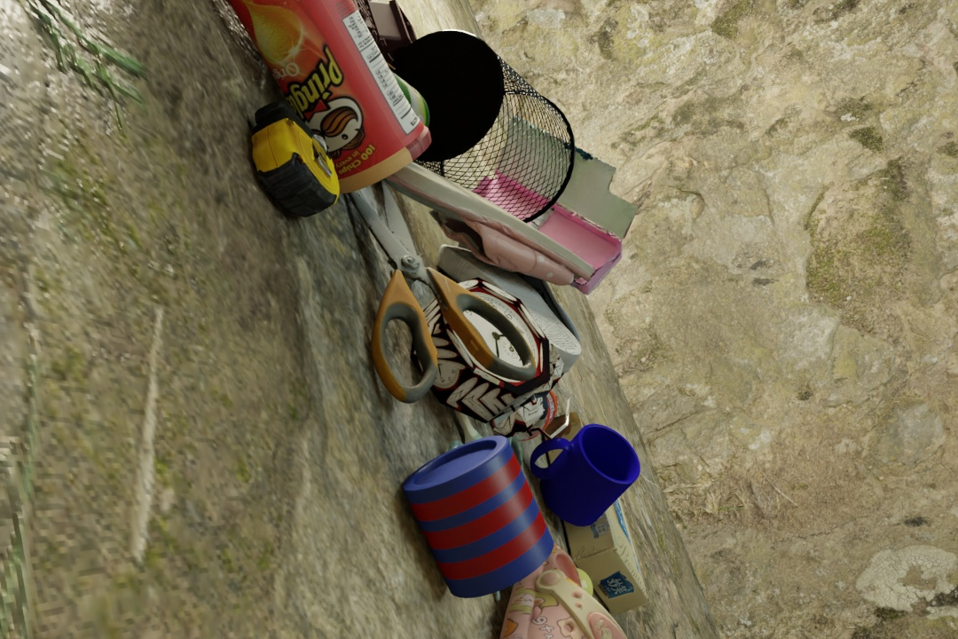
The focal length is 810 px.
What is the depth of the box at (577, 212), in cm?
105.1
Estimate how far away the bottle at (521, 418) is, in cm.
87.2
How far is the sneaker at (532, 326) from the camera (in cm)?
81.8
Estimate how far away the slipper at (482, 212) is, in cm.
83.0
